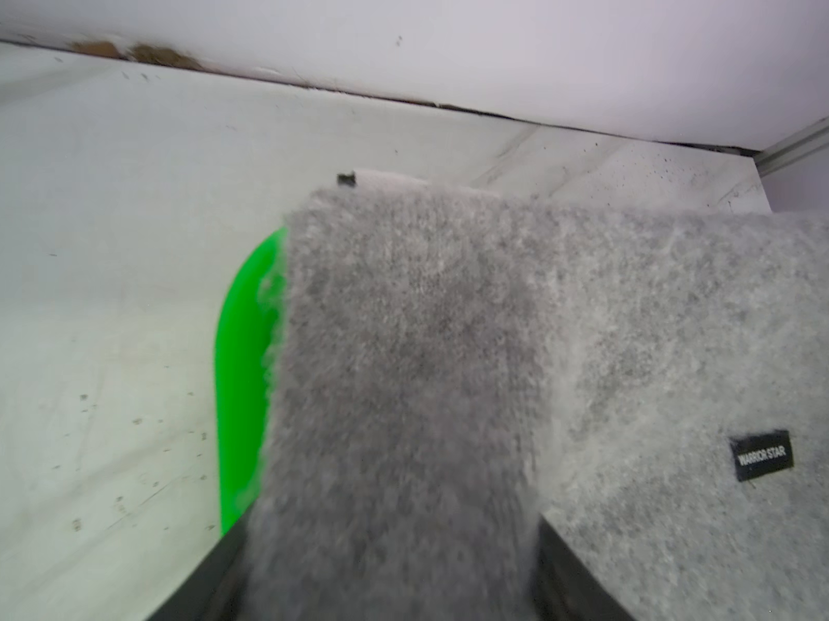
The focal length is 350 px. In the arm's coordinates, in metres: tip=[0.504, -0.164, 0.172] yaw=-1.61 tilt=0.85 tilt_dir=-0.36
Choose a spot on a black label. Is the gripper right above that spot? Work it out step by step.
Black label: pixel (763, 454)
Where the gripper would land: (325, 461)
Gap right in the picture ~ 0.145 m
Gap up in the picture ~ 0.009 m
Picture right, in the arm's axes = (cos(yaw), sin(yaw)) = (cos(-1.61), sin(-1.61)) = (-0.039, -0.999)
Picture up, in the arm's axes = (-sin(yaw), cos(yaw)) = (0.999, -0.039)
Move = gap right * picture right + gap up * picture up = 0.145 * (-0.039, -0.999) + 0.009 * (0.999, -0.039) = (0.003, -0.145) m
Goal = tip + move = (0.504, -0.164) + (0.003, -0.145) = (0.507, -0.309) m
Length of the move = sqrt(0.003**2 + (-0.145)**2) = 0.145 m
Lined up (within 0.02 m)? 0.145 >= 0.02, so no
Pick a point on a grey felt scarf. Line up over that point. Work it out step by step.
Grey felt scarf: pixel (591, 360)
Where the gripper would land: (325, 461)
Gap right in the picture ~ 0.047 m
Gap up in the picture ~ 0.035 m
Picture right, in the arm's axes = (cos(yaw), sin(yaw)) = (cos(-1.61), sin(-1.61)) = (-0.039, -0.999)
Picture up, in the arm's axes = (-sin(yaw), cos(yaw)) = (0.999, -0.039)
Move = gap right * picture right + gap up * picture up = 0.047 * (-0.039, -0.999) + 0.035 * (0.999, -0.039) = (0.033, -0.048) m
Goal = tip + move = (0.504, -0.164) + (0.033, -0.048) = (0.537, -0.212) m
Length of the move = sqrt(0.033**2 + (-0.048)**2) = 0.058 m
Lined up to begin with (within 0.02 m)? 0.058 >= 0.02, so no
